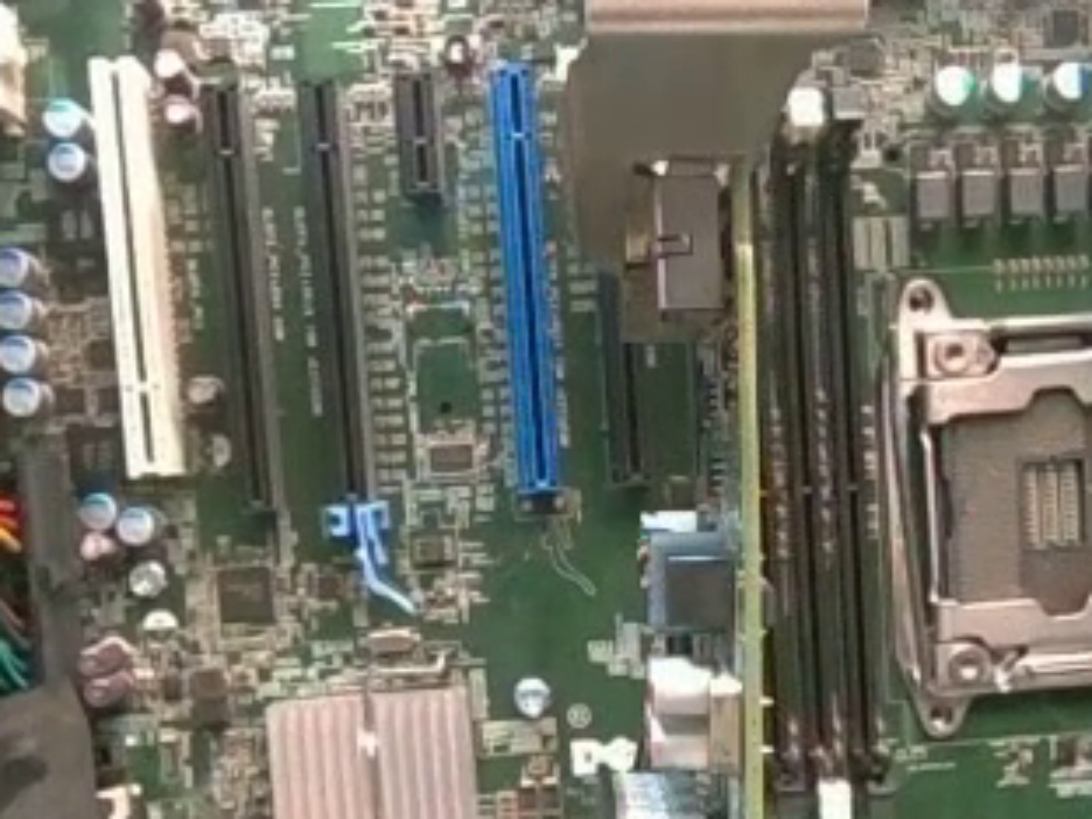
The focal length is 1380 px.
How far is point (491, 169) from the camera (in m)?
0.300
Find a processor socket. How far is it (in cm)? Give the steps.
Pixel: (1051, 435)
Opposite edges: (1039, 320), (1060, 686)
Size in the image = sqrt((1060 - 1039)^2 + (686 - 320)^2) = 367 px
Actual size: about 8.3 cm
Distance from the camera = focal length * actual size / size in the image = 1380 * 8.3 / 367 = 31.2 cm
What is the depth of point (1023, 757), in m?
0.319
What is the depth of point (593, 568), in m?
0.309
